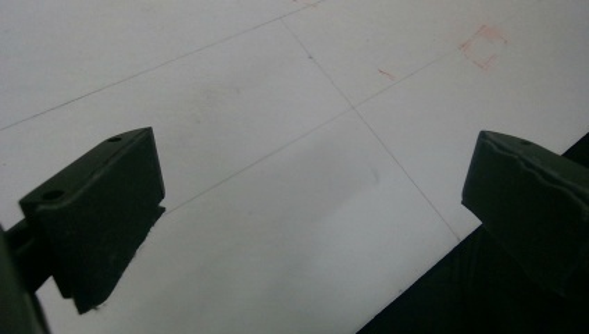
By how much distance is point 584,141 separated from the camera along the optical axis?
0.726 feet

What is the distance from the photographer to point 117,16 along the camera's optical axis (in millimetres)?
208

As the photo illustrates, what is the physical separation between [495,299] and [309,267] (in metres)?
0.11

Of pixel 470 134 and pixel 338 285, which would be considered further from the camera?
pixel 470 134

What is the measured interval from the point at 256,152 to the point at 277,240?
0.05 metres

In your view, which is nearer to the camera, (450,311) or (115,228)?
(115,228)

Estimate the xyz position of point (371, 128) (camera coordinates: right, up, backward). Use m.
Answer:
(0.052, 0.025, -0.200)

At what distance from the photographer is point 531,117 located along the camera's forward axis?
223mm

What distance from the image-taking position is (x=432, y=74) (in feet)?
0.74

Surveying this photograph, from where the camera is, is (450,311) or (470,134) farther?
(470,134)

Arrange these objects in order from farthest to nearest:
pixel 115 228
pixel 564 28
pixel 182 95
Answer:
1. pixel 564 28
2. pixel 182 95
3. pixel 115 228

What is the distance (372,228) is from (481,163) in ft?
0.34

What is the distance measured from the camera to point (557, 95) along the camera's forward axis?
0.23 meters

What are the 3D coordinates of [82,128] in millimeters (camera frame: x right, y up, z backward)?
(-122, 22, -174)

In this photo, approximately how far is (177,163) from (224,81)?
0.210ft

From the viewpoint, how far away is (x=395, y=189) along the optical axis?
18.6 centimetres

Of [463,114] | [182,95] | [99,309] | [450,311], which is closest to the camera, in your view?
[99,309]

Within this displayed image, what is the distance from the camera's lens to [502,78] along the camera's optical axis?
9.21 inches

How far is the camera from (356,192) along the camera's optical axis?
182 mm

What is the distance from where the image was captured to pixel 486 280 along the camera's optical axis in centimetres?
17.2

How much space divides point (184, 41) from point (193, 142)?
7.9 cm

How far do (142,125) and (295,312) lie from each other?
5.39 inches

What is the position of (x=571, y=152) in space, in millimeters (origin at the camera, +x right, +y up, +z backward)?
(202, 10, -216)
